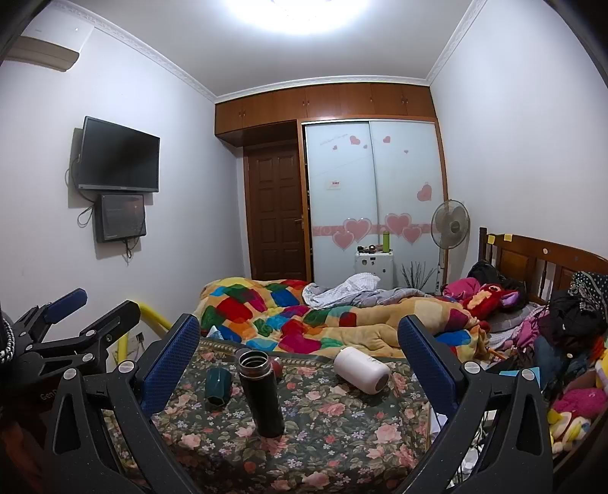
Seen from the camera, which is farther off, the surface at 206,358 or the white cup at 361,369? The surface at 206,358.
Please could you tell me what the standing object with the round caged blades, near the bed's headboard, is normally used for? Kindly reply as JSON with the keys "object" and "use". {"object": "standing fan", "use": "moving air to cool a room"}
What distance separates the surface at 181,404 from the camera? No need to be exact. 51 centimeters.
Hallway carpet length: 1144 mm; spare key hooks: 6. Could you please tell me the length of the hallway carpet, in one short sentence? The hallway carpet is 1144 mm long.
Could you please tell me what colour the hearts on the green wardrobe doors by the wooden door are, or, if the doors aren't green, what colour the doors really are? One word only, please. White
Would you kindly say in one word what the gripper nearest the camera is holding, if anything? Nothing
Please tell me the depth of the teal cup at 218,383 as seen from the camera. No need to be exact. 49 centimeters.
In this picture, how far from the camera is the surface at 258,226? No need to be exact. 324 centimeters.
